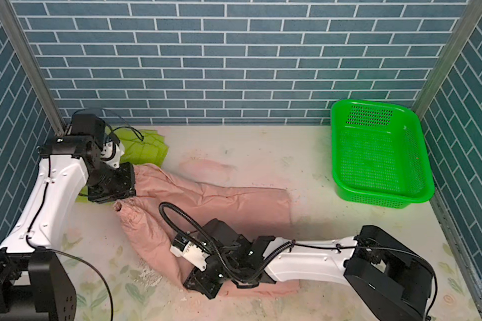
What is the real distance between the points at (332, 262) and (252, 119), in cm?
80.2
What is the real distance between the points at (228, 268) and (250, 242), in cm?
7.0
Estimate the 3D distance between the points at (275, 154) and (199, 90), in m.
0.321
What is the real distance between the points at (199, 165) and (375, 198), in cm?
52.2
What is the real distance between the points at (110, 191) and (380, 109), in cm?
89.8
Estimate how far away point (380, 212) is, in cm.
103.4
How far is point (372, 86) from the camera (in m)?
1.170
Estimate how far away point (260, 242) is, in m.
0.690
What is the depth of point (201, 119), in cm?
127.4
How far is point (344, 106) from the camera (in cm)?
119.5
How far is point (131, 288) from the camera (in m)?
0.893
